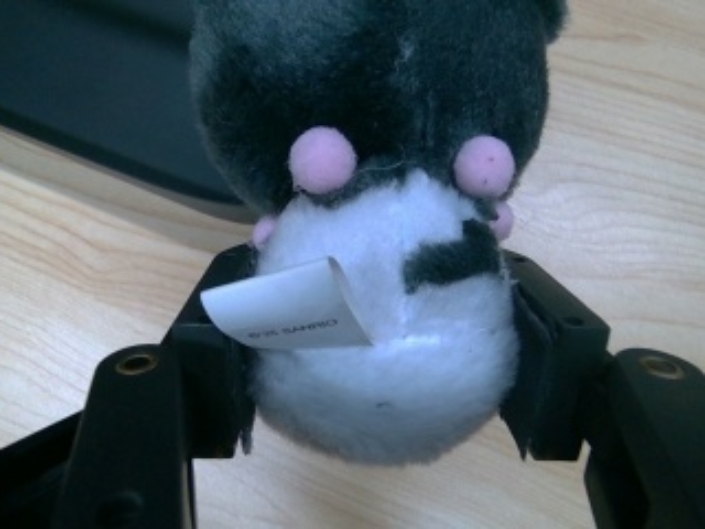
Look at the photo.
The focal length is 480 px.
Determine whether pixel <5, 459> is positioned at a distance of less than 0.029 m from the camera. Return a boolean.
false
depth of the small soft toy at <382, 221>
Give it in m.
0.064 m
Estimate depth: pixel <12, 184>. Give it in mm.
189 mm
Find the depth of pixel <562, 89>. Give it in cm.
20.0 cm
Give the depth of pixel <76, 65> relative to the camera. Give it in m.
0.194 m
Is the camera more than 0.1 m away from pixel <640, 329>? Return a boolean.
true
